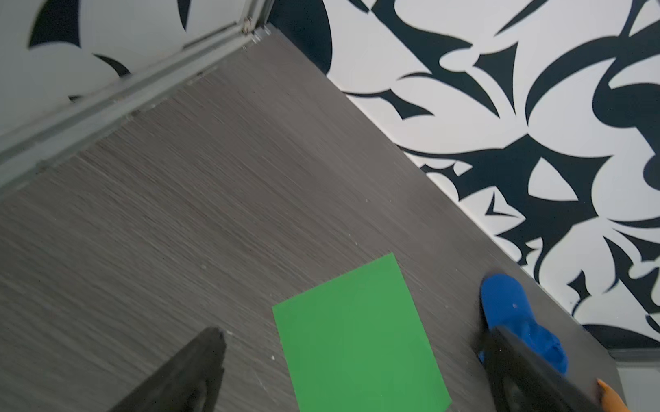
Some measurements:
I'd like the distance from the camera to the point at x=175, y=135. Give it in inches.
12.5 inches
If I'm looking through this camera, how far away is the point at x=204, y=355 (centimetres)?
9.1 centimetres
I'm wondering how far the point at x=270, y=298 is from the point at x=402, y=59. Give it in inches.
16.1 inches
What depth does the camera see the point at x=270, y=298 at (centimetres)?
30.2 centimetres
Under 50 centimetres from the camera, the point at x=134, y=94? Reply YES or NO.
YES
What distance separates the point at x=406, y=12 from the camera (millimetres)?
407 millimetres
